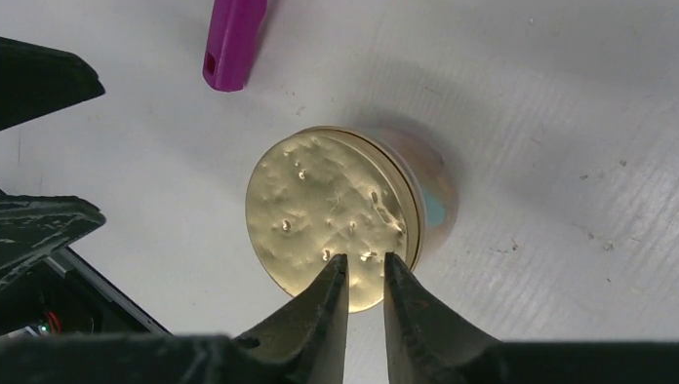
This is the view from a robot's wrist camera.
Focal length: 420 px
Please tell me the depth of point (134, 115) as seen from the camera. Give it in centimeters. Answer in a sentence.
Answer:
From where the picture was taken, point (134, 115) is about 34.9 centimeters away.
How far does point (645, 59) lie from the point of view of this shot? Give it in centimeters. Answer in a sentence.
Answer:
Along the camera's viewing axis, point (645, 59) is 17.0 centimeters out.
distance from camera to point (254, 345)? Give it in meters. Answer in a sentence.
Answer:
Point (254, 345) has a depth from the camera of 0.071 meters.
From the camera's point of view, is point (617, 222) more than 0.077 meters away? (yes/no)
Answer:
Yes.
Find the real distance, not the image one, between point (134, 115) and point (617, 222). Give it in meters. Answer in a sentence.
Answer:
Point (134, 115) and point (617, 222) are 0.342 meters apart.
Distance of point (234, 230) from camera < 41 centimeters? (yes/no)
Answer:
Yes.
